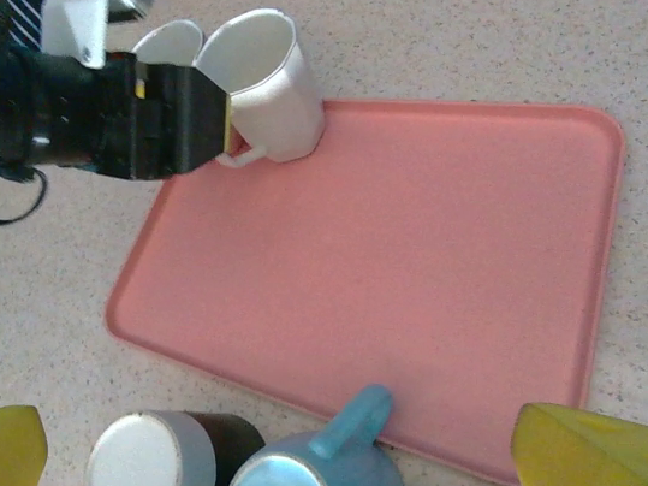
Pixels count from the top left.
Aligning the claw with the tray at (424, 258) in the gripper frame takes 0.112m right and 0.085m down.
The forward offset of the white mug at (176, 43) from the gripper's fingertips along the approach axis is 0.378m.
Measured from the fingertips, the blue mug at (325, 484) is 0.143m away.
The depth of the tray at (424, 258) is 0.348m.
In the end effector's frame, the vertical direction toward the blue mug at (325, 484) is down.
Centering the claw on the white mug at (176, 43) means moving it 0.085m left and 0.056m up.
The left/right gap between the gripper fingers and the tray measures 0.112m right.
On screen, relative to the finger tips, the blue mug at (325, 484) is lower.
